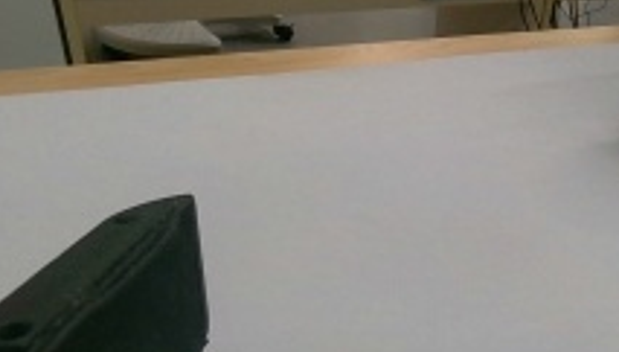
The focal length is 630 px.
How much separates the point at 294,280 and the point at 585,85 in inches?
10.88

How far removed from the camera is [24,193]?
30.0 centimetres

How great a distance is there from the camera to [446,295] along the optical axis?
9.26 inches

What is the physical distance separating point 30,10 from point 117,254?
1.37 meters

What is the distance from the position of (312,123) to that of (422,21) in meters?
1.47

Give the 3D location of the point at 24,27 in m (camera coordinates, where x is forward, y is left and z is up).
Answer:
(1.327, 0.537, 0.285)

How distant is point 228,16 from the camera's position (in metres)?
1.47

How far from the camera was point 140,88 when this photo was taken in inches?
15.68

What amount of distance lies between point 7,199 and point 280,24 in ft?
6.46

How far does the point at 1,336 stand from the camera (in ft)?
0.21

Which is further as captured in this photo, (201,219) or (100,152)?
(100,152)

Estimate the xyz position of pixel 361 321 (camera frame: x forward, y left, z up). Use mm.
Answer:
(225, -19, -52)

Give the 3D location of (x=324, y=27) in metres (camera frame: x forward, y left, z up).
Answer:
(1.923, -0.051, 0.445)

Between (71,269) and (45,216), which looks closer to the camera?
(71,269)

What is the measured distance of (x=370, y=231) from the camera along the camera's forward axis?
10.70 inches

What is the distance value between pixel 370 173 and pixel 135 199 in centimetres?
10.8

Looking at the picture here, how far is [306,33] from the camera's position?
2.00 m

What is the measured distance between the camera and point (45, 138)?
0.34 m

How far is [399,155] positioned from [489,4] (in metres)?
1.45

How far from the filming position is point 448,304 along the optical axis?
0.23 metres

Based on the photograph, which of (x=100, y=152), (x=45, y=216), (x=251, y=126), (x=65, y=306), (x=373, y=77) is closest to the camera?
(x=65, y=306)

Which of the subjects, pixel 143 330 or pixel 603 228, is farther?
pixel 603 228

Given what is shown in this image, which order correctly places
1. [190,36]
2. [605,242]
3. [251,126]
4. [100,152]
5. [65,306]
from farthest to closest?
1. [190,36]
2. [251,126]
3. [100,152]
4. [605,242]
5. [65,306]
